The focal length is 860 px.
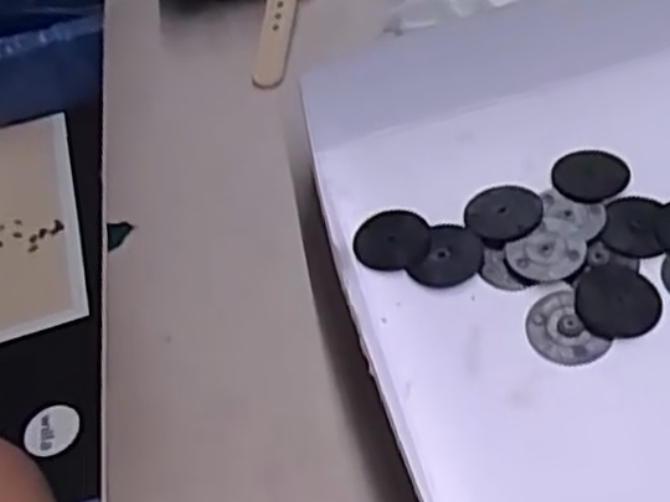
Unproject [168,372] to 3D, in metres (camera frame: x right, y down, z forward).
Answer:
(-0.055, 0.040, 0.291)

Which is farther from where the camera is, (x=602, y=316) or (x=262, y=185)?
(x=262, y=185)

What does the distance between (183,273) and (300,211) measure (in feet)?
0.15

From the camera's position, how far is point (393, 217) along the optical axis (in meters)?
0.31

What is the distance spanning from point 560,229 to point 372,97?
0.10 m

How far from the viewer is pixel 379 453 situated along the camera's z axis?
0.26m

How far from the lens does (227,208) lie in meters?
0.33

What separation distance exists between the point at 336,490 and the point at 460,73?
17.1 centimetres

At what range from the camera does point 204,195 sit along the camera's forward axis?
1.089 ft

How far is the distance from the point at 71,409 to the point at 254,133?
0.30 m

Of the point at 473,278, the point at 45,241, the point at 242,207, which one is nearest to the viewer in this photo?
the point at 473,278

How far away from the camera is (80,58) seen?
72.1cm

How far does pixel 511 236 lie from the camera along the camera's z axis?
293 mm

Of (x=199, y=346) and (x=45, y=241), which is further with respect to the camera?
(x=45, y=241)

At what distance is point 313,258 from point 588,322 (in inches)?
3.82

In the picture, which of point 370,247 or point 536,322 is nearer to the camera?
point 536,322

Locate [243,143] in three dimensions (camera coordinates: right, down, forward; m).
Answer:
(-0.036, -0.043, 0.346)

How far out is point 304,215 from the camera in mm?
311

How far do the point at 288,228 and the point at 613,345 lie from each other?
120mm

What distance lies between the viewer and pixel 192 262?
1.030 feet

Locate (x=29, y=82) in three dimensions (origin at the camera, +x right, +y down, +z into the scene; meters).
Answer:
(-0.254, -0.141, 0.737)

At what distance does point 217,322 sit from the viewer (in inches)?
11.71

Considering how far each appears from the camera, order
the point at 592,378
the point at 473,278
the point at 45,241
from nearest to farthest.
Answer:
the point at 592,378 → the point at 473,278 → the point at 45,241
